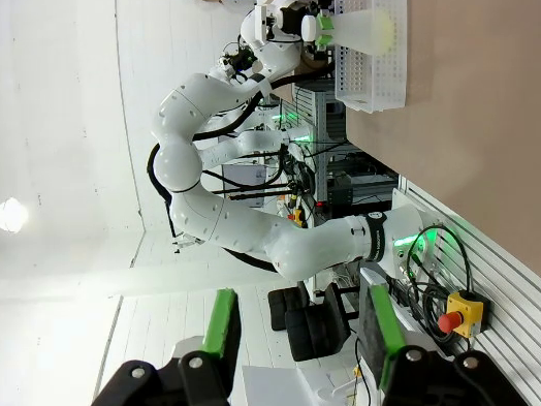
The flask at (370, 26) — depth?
0.62 m
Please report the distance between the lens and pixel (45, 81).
3.55 m
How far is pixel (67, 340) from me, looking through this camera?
2.93 m
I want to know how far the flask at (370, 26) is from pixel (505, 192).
0.39 m
